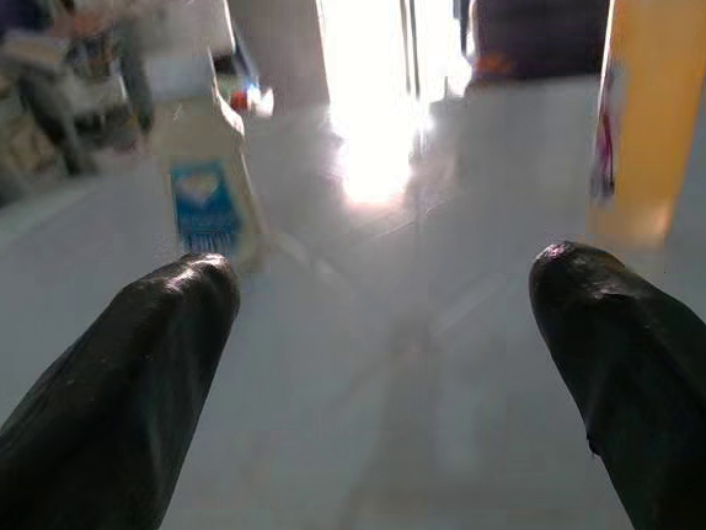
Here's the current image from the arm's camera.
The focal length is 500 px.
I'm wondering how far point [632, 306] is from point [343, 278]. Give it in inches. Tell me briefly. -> The Euclidean distance from point [343, 278] to point [632, 306] measures 10.2 in.
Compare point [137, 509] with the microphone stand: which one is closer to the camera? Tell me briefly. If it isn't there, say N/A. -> N/A
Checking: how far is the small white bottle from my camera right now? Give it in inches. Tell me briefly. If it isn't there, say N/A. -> From the viewpoint of this photo, the small white bottle is 11.5 in away.
